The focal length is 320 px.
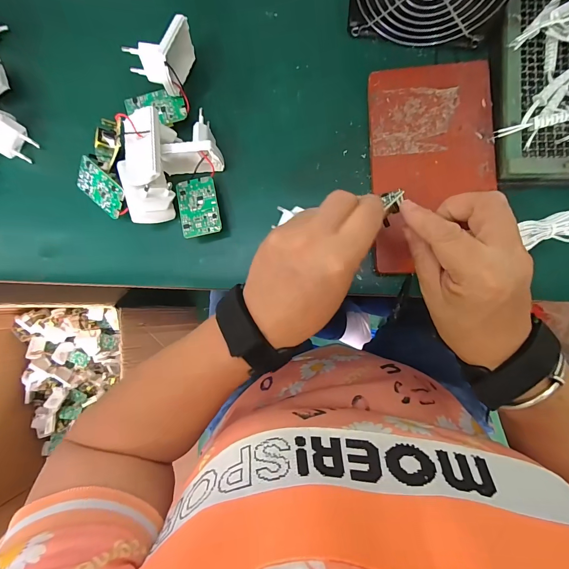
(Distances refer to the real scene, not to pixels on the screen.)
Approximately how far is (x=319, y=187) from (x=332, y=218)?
0.124 meters

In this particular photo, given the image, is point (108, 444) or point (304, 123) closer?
point (108, 444)

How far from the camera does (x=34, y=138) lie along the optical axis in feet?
1.076

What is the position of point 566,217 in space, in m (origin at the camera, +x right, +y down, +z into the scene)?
(0.202, -0.048, 0.228)

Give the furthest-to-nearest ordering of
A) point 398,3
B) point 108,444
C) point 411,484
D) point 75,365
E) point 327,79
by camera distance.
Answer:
1. point 75,365
2. point 327,79
3. point 398,3
4. point 108,444
5. point 411,484

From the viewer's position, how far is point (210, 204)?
29.2 cm

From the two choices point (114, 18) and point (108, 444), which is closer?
point (108, 444)

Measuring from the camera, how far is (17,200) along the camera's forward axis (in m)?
0.339

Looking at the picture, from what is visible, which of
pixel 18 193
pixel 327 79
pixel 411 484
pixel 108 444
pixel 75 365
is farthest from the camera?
pixel 75 365

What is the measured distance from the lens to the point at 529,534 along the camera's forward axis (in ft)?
0.519

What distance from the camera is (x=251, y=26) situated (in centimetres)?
30.8

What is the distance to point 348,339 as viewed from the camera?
2.491 feet

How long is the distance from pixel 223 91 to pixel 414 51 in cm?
18.0

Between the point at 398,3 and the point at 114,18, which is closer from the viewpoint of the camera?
the point at 398,3

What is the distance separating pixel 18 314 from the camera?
87.7cm

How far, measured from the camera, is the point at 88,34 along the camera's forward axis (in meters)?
0.324

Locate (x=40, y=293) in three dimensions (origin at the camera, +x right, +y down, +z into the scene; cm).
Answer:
(-50.9, 1.9, 67.0)

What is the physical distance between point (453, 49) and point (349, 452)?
0.344m

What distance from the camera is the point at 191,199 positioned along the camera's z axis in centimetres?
29.3

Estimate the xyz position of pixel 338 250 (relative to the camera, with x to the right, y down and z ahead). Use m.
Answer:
(0.030, -0.019, 0.177)

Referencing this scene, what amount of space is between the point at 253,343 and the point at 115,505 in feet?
0.395

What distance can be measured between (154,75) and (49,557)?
346 mm

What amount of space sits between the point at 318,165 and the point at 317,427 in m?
0.223
